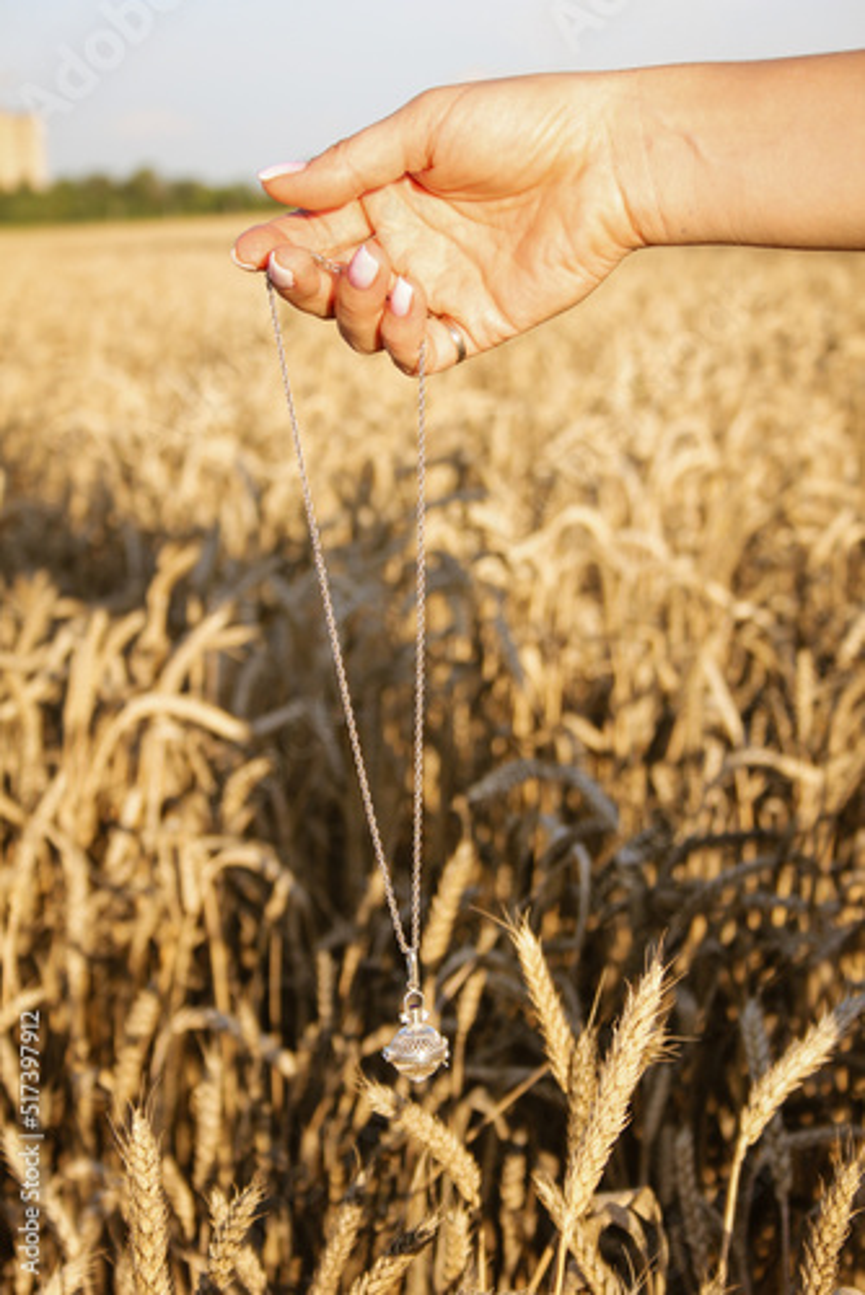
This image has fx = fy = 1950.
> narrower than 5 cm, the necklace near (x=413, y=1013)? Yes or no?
Yes.
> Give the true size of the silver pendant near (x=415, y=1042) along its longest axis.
3.1 cm.
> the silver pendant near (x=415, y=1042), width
1.8 cm.
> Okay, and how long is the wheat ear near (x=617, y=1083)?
8.2 cm.
